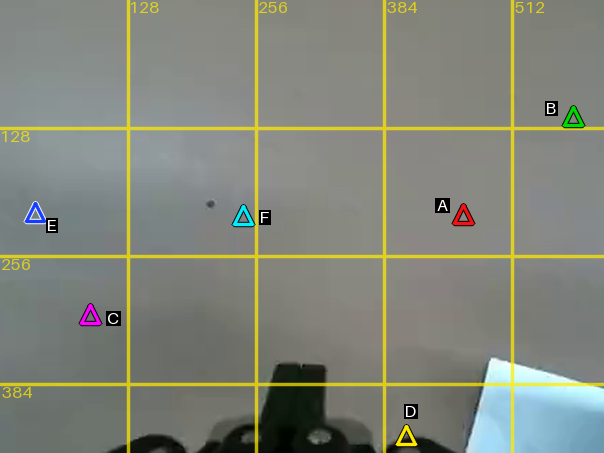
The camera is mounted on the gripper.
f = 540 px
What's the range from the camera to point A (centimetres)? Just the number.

22.7

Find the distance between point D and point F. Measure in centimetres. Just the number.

11.9

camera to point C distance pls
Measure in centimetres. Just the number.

26.4

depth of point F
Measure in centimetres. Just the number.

24.8

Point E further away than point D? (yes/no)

yes

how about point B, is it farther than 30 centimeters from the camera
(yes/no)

no

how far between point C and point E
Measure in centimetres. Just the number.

5.7

